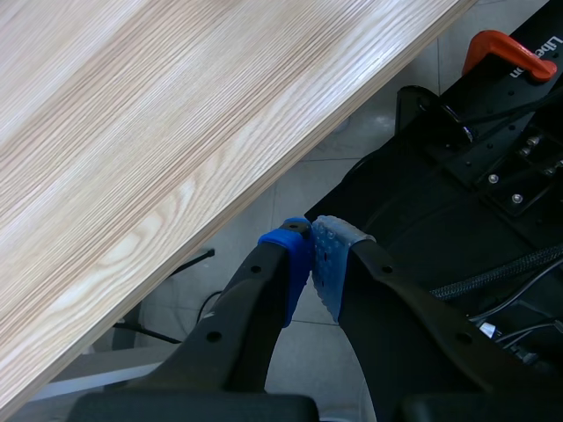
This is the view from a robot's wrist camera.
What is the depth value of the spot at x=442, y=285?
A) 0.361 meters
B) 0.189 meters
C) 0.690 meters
A
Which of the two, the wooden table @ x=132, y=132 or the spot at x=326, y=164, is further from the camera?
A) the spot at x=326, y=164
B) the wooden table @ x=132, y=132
A
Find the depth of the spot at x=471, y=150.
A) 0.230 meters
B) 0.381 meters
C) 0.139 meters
B
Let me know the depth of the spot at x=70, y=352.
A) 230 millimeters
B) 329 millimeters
A
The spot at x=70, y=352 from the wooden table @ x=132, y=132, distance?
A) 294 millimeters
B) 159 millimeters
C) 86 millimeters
B
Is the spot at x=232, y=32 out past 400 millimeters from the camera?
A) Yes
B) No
B
